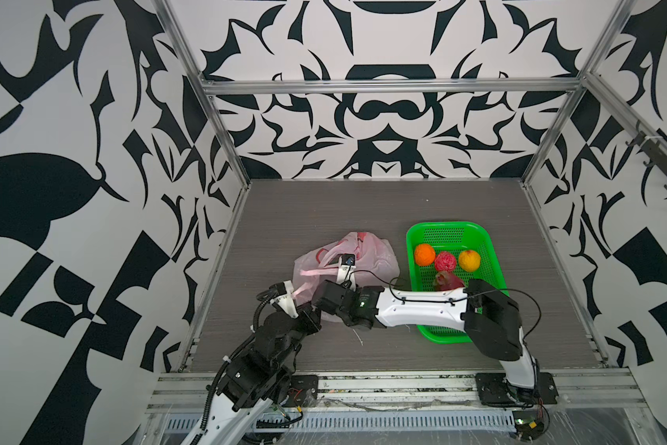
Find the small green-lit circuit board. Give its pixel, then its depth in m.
(530, 425), 0.713 m
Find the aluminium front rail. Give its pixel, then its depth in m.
(588, 391), 0.776 m
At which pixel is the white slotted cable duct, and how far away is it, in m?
(465, 420), 0.716 m
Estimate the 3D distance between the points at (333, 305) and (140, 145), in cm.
62.1
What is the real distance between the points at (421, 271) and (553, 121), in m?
0.722
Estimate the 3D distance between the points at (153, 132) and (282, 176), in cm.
54.9
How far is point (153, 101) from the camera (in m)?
0.773
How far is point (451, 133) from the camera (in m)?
1.118
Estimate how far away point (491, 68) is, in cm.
94.0
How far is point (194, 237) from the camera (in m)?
0.950
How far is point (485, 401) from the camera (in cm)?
73.4
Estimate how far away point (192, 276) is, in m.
0.932
